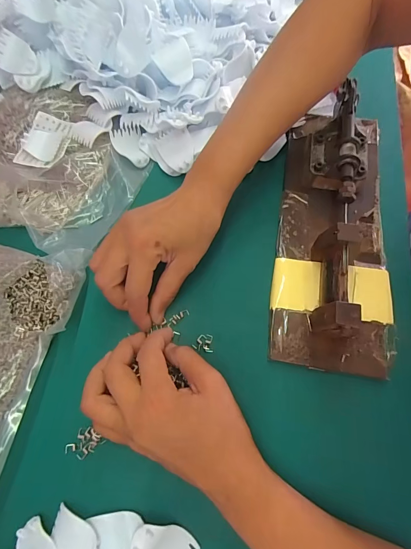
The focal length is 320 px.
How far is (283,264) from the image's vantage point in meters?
0.307

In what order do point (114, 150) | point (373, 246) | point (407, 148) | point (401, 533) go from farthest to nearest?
point (407, 148) > point (114, 150) > point (373, 246) > point (401, 533)

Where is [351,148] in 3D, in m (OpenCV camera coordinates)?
(0.133, -0.114, 0.290)

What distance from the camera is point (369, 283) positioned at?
0.297 m

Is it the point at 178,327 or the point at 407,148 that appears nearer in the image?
the point at 178,327

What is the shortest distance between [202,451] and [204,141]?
298 millimetres

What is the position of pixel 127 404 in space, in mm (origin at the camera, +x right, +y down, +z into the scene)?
(-55, 92, 224)

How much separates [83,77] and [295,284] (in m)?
0.334

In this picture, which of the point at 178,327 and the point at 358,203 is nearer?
the point at 178,327

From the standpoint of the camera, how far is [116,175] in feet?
1.150

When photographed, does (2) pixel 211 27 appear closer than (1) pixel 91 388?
No

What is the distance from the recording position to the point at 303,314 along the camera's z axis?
11.43 inches

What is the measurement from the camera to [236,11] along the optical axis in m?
0.372

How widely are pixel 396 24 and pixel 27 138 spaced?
14.47 inches

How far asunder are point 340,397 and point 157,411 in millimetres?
159

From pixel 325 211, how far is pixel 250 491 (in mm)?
258

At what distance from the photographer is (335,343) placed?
0.926ft

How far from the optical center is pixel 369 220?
0.321 m

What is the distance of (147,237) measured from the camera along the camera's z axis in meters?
0.248

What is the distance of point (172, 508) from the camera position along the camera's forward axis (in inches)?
9.85

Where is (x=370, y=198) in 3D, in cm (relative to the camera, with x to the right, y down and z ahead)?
(17.2, -7.9, 33.1)

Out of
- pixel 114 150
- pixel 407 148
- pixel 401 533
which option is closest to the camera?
pixel 401 533

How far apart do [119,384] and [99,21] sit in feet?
1.215
